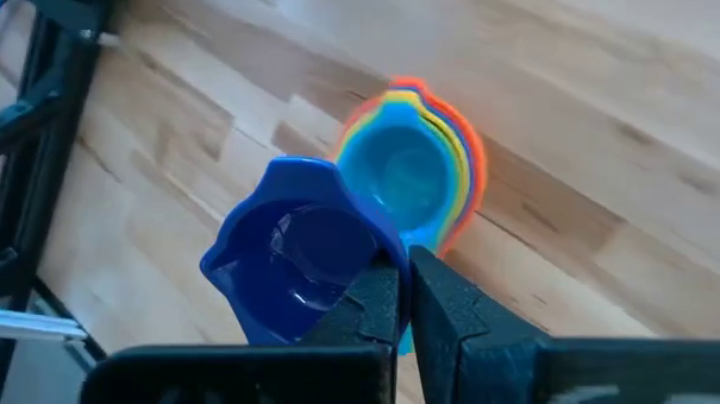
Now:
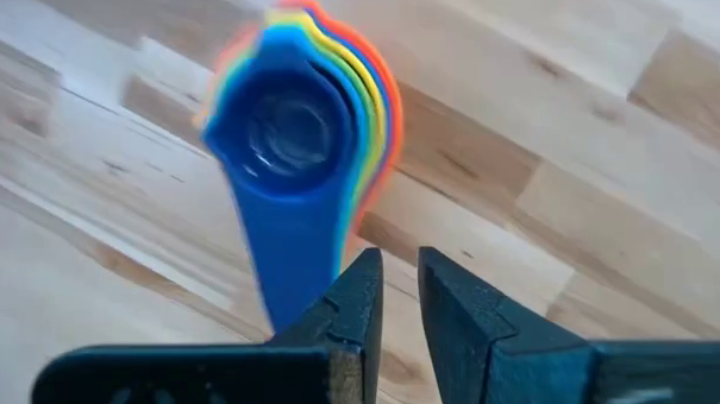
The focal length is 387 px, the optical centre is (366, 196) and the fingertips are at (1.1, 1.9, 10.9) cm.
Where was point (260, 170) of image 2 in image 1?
[375, 206]
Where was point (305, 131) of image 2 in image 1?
[417, 180]
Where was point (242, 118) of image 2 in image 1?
[362, 166]
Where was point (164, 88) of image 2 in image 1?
[303, 133]
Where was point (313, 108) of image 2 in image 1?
[425, 161]
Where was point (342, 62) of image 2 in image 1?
[438, 130]
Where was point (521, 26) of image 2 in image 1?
[614, 100]
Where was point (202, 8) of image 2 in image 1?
[341, 75]
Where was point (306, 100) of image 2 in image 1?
[419, 152]
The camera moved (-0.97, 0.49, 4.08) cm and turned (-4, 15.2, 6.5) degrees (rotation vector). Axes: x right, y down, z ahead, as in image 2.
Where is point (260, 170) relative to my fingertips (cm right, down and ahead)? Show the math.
Same point in image 1: (375, 206)
Lens distortion: small, but the point shifts too little to triangulate reliably
Depth ≈ 15.9 cm
Right of the camera = (x − centre x) × depth / focal length = (260 − 366) × 15.9 / 387 = -4.4 cm
Down from the camera = (y − centre y) × depth / focal length = (170 − 196) × 15.9 / 387 = -1.1 cm
Offset = (right, down, depth) − fingertips = (-4.4, -1.1, 15.9) − (1.1, 1.9, 10.9) = (-5.5, -3.0, 5.0) cm
Would closing now pinch that exact spot? no
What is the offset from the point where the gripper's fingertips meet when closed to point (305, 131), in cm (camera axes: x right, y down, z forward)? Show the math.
Same point in image 1: (417, 180)
Lens distortion: small
With the camera's turn undone = (417, 180) rotated by (4, -15.2, -6.5) degrees = (310, 153)
Parallax in y = 153 − 131 = 22 px
Pixels from centre = 153 − 196 = -43 px
Depth = (focal length × move down − pixels from centre × move ahead) / parallax = (387 × 0.49 − (-43) × 4.08) / 22 = (189.63 − (-175.44)) / 22 = 365.07 / 22 = 16.6 cm
Right of the camera = (x − centre x) × depth / focal length = (305 − 366) × 16.6 / 387 = -2.6 cm
Down from the camera = (y − centre y) × depth / focal length = (131 − 196) × 16.6 / 387 = -2.8 cm
Offset = (right, down, depth) − fingertips = (-2.6, -2.8, 16.6) − (1.1, 1.9, 10.9) = (-3.7, -4.7, 5.7) cm
Would closing now pinch that exact spot? no
